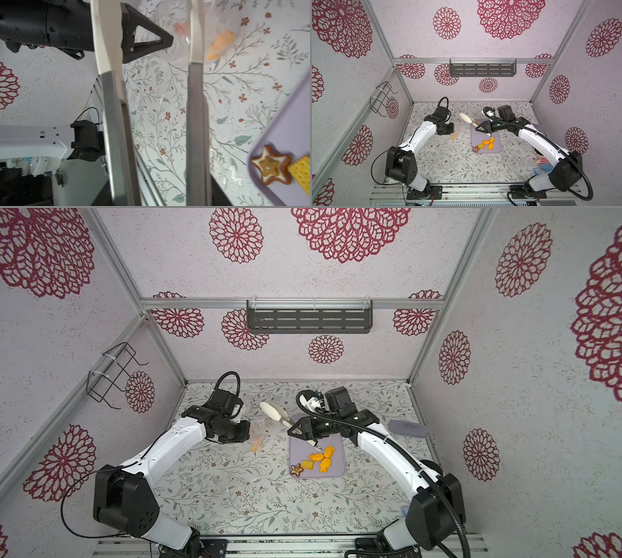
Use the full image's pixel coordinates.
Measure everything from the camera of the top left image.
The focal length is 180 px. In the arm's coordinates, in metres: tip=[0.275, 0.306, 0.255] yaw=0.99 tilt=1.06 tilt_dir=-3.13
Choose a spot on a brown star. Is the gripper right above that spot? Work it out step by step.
Brown star: at (271, 169)
Going straight down, the gripper lands at: (277, 163)
Gap right in the picture ~ -0.009 m
Gap up in the picture ~ -0.007 m
Picture right, in the arm's axes = (cos(yaw), sin(yaw)) = (cos(0.99), sin(0.99)) = (0.549, 0.836)
Picture up, in the arm's axes = (-sin(yaw), cos(yaw)) = (-0.836, 0.549)
Move = gap right * picture right + gap up * picture up = -0.009 * (0.549, 0.836) + (-0.007) * (-0.836, 0.549) = (0.001, -0.011) m
Target = tip + move = (0.275, 0.306) + (0.001, -0.011) = (0.276, 0.295) m
Distance to move = sqrt(0.001**2 + (-0.011)**2) = 0.011 m
Lined up (within 0.02 m)? 0.011 < 0.02, so yes
